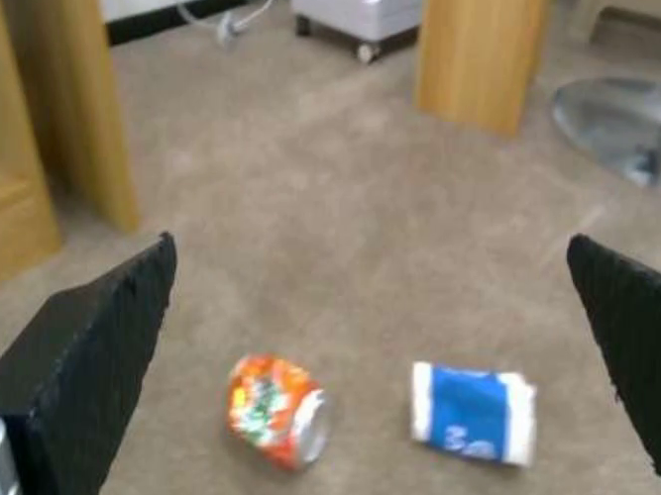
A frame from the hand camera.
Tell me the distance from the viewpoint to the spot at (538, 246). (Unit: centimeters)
The spot at (538, 246) sits about 75.4 cm away.
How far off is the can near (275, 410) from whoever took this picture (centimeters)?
That's 48.3 cm.
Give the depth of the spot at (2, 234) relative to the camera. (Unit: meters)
Looks like 0.640 m.
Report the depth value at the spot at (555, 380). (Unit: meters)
The spot at (555, 380) sits about 0.572 m away.
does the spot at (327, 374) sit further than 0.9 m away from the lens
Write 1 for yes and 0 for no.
0
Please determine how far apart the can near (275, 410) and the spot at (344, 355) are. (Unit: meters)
Approximately 0.134 m.
